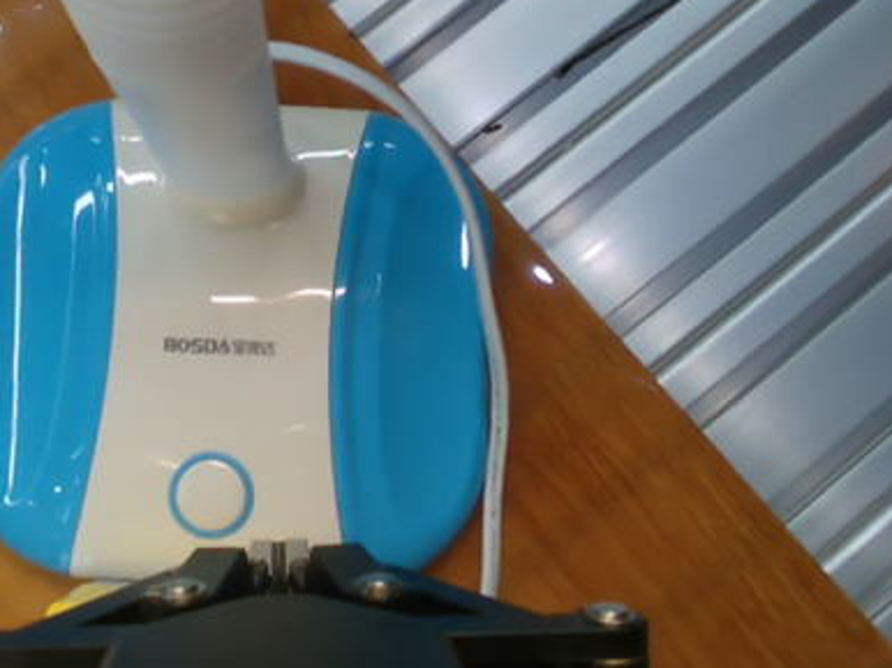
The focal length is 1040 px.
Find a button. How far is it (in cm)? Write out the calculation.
Position in the image: (211, 495)
Edge pixels: (169, 495), (253, 495)
Span in pixels = 253 - 169 = 84 px
Physical span ≈ 2.6 cm
Distance from the camera = focal length × physical span / span in pixels = 1040 × 2.6 / 84 = 32.2 cm
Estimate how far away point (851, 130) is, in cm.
37.1
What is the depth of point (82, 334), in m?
0.332
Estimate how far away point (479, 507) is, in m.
0.347
